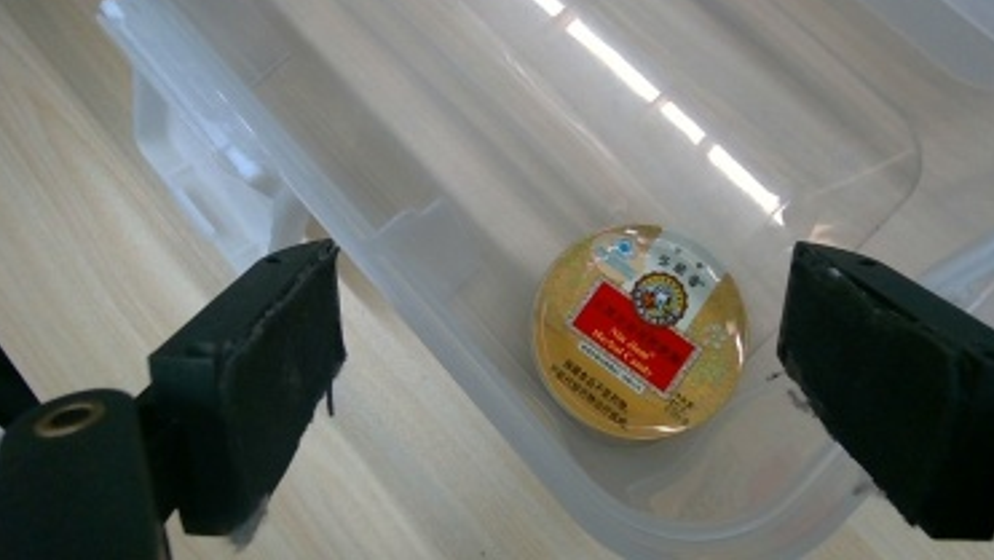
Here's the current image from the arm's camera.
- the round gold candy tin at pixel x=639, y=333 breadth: 2.6 inches
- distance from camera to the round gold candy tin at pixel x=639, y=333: 7.3 inches
